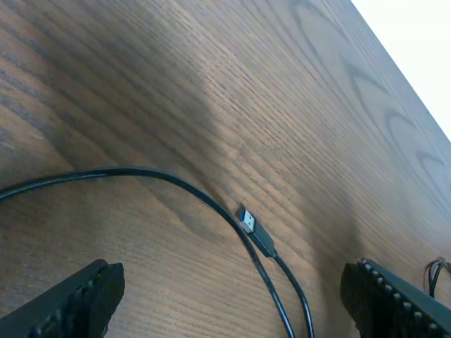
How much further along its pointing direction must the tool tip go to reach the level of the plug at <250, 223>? Still 4.3 in.
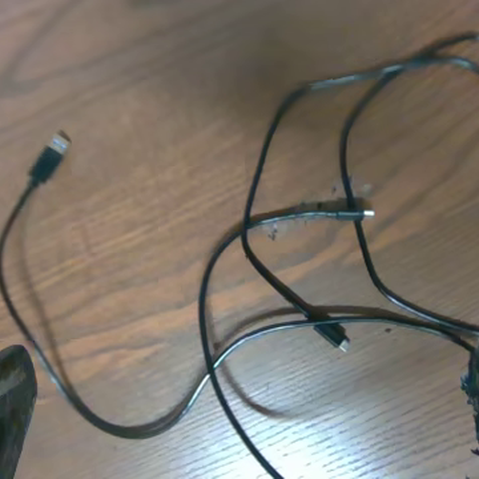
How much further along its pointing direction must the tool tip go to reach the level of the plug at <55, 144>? Still 10.6 in.
